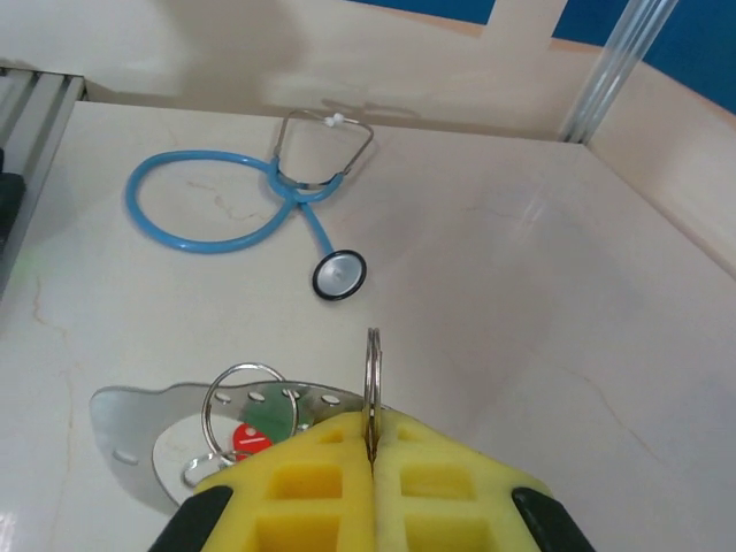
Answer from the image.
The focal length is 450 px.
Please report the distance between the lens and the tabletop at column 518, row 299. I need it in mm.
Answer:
407
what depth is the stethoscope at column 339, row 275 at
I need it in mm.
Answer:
356
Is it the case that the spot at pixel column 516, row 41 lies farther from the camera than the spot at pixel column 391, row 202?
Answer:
yes
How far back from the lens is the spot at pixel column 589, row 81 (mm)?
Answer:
699
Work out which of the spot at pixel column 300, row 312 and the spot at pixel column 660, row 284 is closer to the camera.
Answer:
spot at pixel column 300, row 312
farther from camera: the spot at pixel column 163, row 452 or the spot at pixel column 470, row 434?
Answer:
spot at pixel column 470, row 434
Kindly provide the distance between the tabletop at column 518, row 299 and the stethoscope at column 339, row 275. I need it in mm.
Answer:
167
